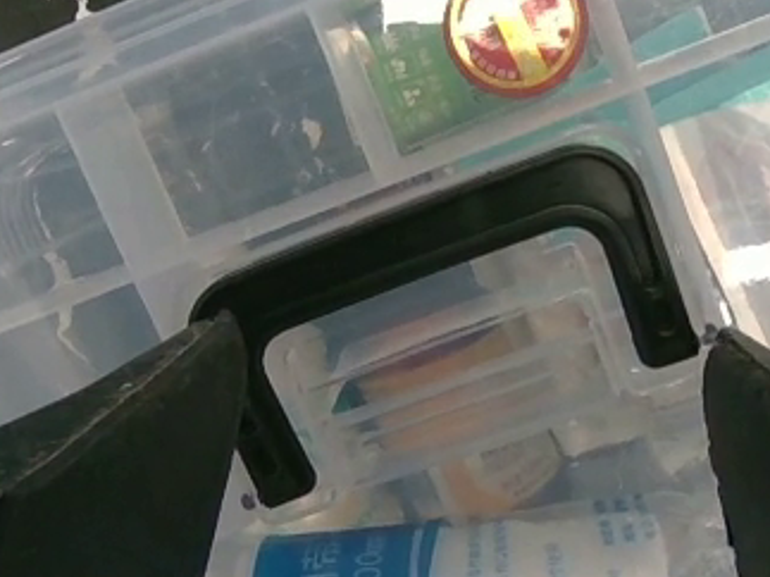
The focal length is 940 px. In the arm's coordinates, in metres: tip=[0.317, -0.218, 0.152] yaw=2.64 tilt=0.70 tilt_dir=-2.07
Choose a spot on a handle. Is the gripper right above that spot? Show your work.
Handle: at (516, 215)
Spot straight below the gripper: (479, 214)
Error right in the picture ≈ 0.008 m
Error up in the picture ≈ 0.021 m
Picture right, in the arm's axes = (cos(yaw), sin(yaw)) = (cos(2.64), sin(2.64)) = (-0.877, 0.481)
Picture up, in the arm's axes = (-sin(yaw), cos(yaw)) = (-0.481, -0.877)
Move = error right × picture right + error up × picture up = 0.008 × (-0.877, 0.481) + 0.021 × (-0.481, -0.877) = (-0.017, -0.015) m
Target = tip + move = (0.317, -0.218) + (-0.017, -0.015) = (0.300, -0.233) m
Distance to move = √((-0.017)² + (-0.015)²) = 0.023 m
Lined up (within 0.02 m)? 0.023 ≥ 0.02, so no
